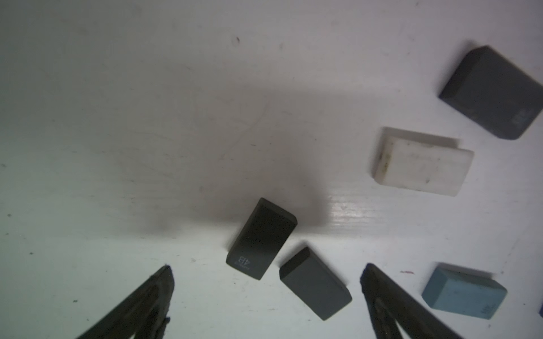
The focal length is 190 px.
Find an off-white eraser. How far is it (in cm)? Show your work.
Position in the image: (417, 166)
Edge pixels: (379, 159), (466, 174)
Size in pixels = √((466 − 379)² + (174 − 159)²) = 88 px
Real size ≈ 4.5 cm
Distance from the camera = focal length × real size / size in pixels = 190 × 4.5 / 88 = 9.7 cm
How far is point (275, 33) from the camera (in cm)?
9.1
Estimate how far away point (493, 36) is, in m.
0.09
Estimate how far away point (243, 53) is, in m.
0.09
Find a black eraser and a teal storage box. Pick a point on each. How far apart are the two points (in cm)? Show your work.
Black eraser: at (308, 277), depth ≈ 12.0 cm
Teal storage box: at (457, 292), depth ≈ 12.2 cm
Gap across the image ≈ 9.7 cm
Depth gap = 12.2 − 12.0 = 0.2 cm
Total distance = √(gap across the image² + depth gap²) = √(9.7² + 0.2²) = 9.7 cm
